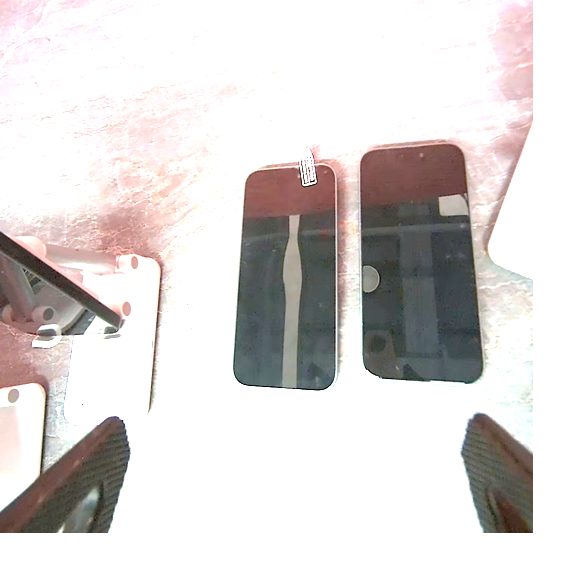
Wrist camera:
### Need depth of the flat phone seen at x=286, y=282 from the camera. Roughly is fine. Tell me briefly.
Looks like 24 centimetres.

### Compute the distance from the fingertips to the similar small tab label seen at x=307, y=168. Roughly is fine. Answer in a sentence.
The similar small tab label seen at x=307, y=168 is 19 centimetres away.

